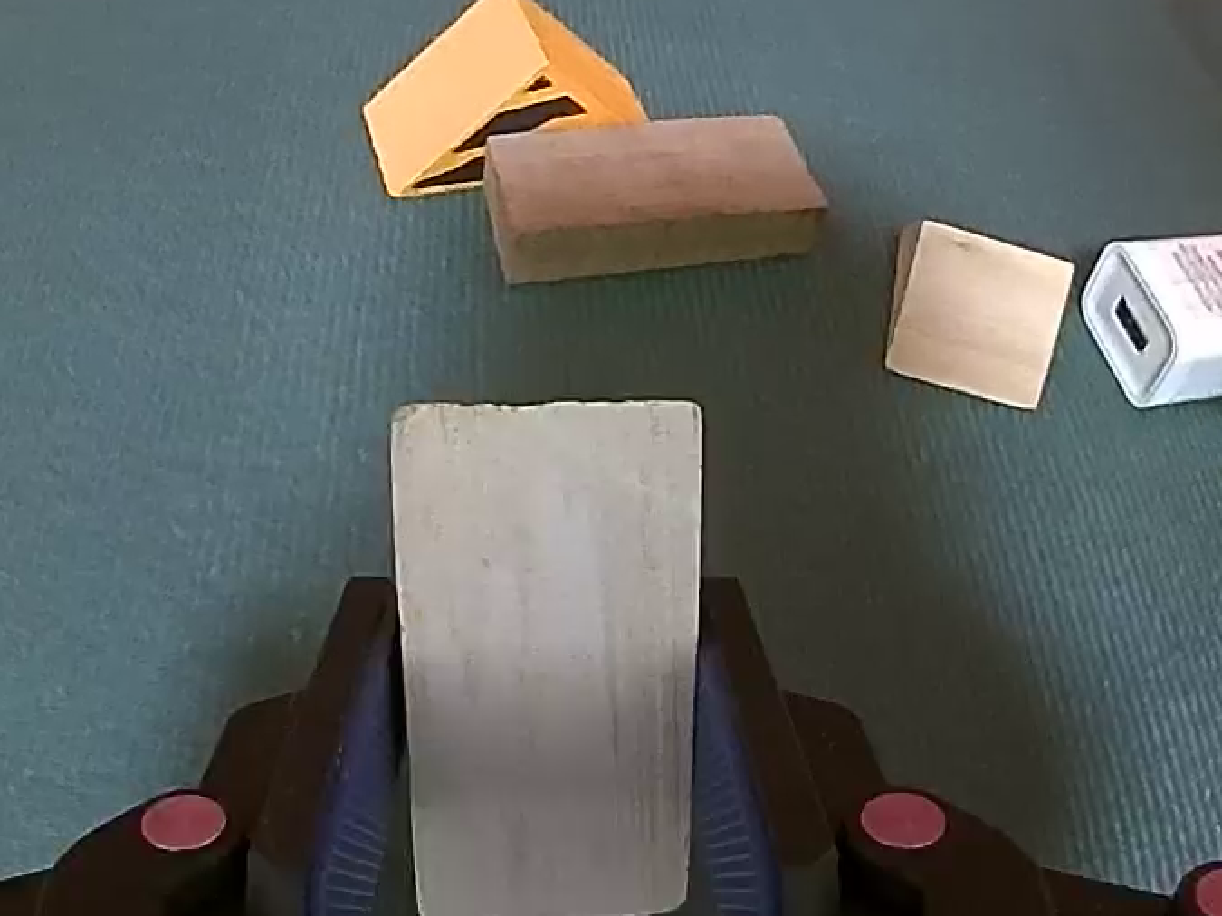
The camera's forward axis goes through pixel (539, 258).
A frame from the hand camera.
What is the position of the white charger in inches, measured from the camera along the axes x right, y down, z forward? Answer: 4.4, 0.0, 6.9
